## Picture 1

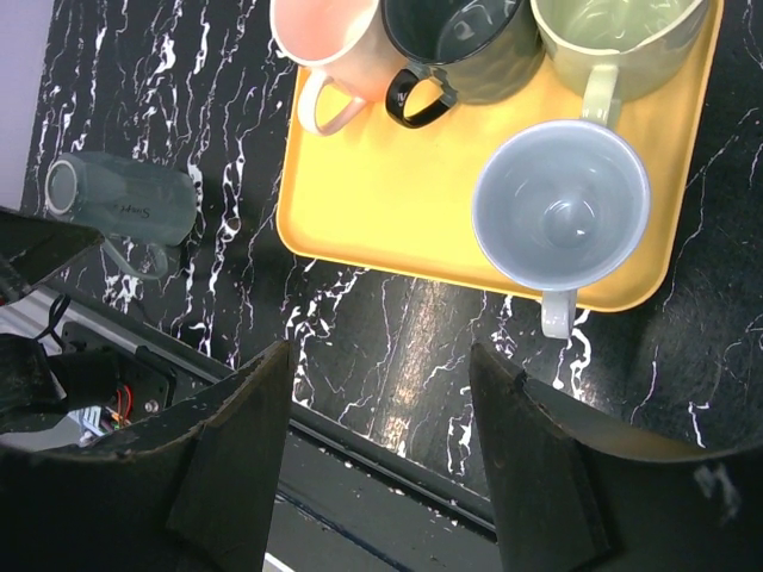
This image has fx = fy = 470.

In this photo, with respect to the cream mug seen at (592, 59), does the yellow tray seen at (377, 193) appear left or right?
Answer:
left
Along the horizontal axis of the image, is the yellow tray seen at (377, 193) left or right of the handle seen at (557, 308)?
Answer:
left
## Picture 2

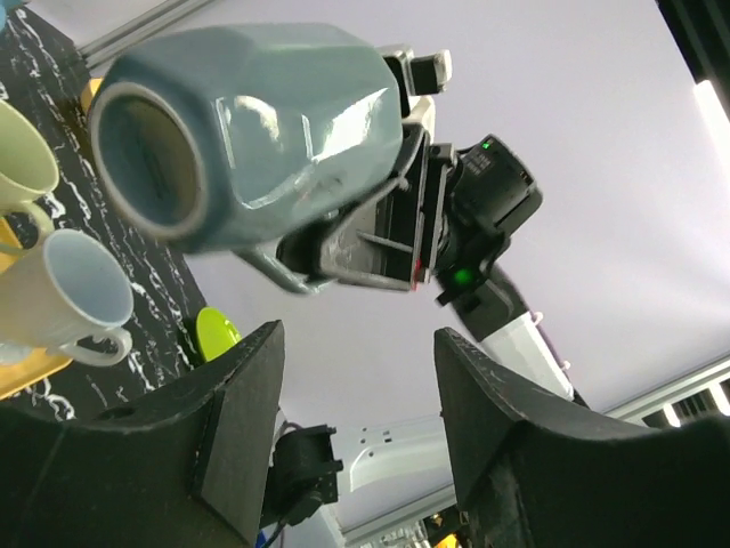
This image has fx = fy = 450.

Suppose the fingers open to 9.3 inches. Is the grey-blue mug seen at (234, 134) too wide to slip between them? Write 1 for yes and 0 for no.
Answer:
0
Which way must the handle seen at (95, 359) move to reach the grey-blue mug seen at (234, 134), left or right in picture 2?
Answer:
right
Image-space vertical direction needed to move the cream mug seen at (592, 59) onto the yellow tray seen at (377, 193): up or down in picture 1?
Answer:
down
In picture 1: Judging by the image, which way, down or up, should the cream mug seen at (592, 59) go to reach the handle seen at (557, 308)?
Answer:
down
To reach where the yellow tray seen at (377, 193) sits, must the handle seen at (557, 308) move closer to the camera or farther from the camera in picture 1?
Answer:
farther
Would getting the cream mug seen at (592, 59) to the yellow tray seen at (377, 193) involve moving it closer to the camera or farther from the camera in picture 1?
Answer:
farther
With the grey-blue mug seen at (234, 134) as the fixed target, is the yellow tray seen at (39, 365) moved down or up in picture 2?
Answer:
up
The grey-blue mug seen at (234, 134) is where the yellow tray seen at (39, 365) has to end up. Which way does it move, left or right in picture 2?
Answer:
right
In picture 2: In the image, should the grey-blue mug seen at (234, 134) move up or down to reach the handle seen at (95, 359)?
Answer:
down
